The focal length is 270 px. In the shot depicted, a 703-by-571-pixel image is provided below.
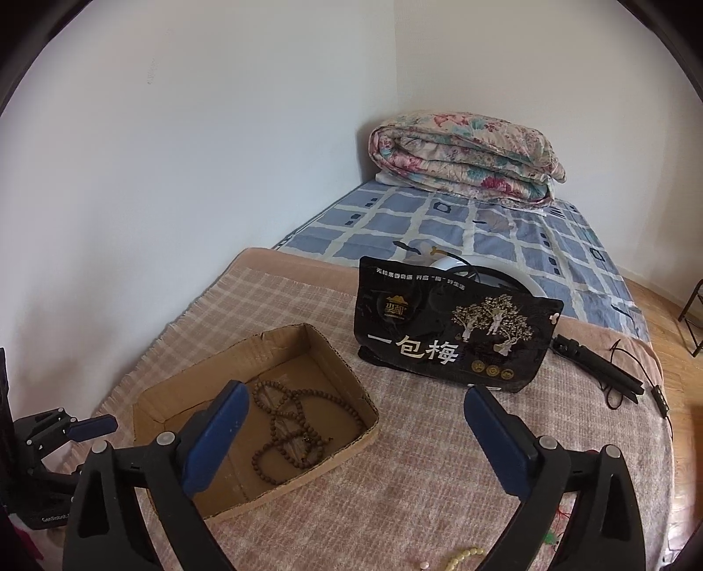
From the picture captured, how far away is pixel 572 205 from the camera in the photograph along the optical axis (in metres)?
0.988

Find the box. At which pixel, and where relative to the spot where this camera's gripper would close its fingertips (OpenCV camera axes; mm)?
[351,390], offset (-4, 60, 166)

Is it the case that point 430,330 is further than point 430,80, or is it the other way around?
point 430,80

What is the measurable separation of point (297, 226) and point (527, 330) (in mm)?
653

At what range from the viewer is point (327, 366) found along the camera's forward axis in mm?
337

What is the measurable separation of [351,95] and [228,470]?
108.1cm

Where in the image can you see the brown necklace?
(294,426)

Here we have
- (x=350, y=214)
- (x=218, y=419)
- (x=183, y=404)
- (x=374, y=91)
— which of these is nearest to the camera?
(x=218, y=419)

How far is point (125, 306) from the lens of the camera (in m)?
0.333

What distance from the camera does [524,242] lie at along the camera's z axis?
25.85 inches

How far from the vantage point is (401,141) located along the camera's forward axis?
84.7 centimetres

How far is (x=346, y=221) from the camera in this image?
0.758 metres

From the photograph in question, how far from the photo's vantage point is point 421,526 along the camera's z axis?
0.654 feet

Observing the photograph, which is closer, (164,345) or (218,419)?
(218,419)

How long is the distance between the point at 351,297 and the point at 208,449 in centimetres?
40.2

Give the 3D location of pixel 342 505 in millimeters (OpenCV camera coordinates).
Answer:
(-12, 208, 224)

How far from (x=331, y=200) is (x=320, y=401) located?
73.5 centimetres

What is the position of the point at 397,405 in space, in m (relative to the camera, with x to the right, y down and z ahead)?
(0.053, 0.123, 0.315)

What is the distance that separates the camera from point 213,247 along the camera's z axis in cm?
49.3
